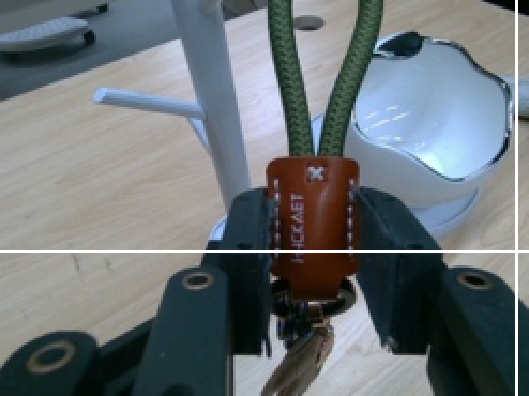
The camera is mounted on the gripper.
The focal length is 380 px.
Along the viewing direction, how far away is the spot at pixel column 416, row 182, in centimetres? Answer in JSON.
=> {"estimate_cm": 24.5}
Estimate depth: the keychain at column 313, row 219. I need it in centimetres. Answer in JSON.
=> {"estimate_cm": 9.2}
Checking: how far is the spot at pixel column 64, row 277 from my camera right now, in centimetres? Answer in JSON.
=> {"estimate_cm": 29.3}
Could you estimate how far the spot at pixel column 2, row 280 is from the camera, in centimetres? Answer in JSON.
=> {"estimate_cm": 29.4}
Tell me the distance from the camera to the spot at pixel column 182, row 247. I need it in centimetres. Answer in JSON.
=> {"estimate_cm": 30.4}
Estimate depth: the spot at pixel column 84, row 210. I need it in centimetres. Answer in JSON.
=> {"estimate_cm": 33.7}
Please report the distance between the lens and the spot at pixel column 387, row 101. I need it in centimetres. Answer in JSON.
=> {"estimate_cm": 31.8}
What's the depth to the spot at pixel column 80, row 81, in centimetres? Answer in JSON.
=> {"estimate_cm": 48.1}
